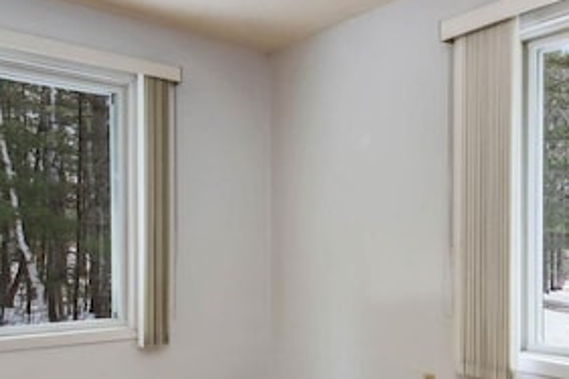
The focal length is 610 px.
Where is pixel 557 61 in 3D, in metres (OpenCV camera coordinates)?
(1.38, -0.64, 2.99)

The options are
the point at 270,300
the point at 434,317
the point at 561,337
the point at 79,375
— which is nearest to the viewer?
the point at 561,337

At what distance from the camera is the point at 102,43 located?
4.24 metres

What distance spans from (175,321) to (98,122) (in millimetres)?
1426

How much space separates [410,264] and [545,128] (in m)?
1.10

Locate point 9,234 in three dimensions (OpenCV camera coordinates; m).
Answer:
(-1.62, 0.29, 3.94)

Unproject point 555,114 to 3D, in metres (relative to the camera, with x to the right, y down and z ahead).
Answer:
(1.37, -0.38, 2.97)

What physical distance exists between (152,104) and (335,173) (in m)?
1.29

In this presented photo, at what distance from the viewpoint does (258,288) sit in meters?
4.73

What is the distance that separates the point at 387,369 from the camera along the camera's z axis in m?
3.63

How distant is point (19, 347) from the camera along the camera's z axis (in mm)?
3792

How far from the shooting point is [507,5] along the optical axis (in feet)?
9.87

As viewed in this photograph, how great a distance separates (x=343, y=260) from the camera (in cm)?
408

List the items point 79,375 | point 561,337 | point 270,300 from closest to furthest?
point 561,337
point 79,375
point 270,300

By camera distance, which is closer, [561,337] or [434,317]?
[561,337]

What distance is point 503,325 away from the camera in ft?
9.44

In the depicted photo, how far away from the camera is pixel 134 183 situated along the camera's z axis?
4293 millimetres

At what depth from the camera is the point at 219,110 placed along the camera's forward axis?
4.68 m

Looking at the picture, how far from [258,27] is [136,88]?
0.91 meters

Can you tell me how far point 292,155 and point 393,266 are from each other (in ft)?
4.42

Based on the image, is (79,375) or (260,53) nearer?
(79,375)

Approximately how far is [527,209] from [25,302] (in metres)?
3.04

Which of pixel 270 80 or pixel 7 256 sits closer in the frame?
pixel 7 256
